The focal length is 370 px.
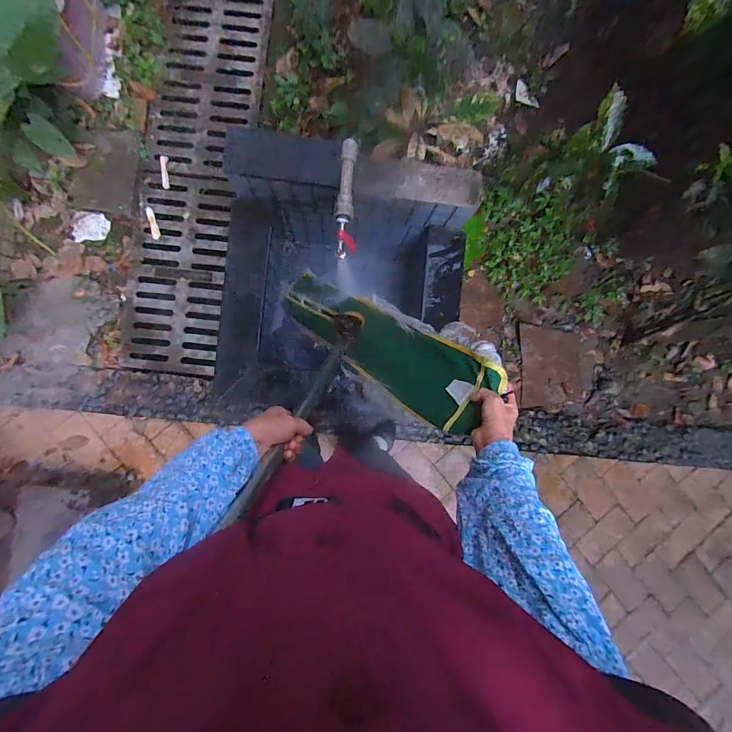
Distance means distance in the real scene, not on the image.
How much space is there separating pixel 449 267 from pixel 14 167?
1343mm

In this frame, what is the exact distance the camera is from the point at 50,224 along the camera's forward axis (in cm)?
121.8

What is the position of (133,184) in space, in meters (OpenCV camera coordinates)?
(-0.802, -0.625, 1.267)

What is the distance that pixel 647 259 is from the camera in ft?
4.449

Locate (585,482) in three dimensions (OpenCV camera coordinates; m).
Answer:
(0.824, 0.438, 1.382)

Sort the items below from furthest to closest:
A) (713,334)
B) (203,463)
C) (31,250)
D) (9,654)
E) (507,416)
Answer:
(713,334), (31,250), (507,416), (203,463), (9,654)

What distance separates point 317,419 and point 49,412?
868 millimetres

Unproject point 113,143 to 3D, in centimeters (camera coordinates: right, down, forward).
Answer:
(-85.1, -74.9, 124.0)

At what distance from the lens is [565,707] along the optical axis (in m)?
0.178

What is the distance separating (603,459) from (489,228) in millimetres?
964

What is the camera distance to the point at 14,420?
117.1 centimetres

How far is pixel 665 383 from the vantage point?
142.2cm

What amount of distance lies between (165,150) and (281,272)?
0.637 meters

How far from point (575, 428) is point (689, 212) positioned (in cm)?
84.9

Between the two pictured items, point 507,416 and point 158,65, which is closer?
point 507,416

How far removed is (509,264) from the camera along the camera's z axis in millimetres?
1341

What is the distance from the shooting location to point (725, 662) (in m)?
1.369

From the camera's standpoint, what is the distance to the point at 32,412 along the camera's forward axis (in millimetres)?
1194

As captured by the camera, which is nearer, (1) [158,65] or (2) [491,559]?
(2) [491,559]

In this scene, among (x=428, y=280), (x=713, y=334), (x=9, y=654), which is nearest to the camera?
(x=9, y=654)

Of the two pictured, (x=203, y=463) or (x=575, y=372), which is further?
(x=575, y=372)

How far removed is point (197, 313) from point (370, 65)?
0.891 m

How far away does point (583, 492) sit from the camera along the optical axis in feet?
4.520
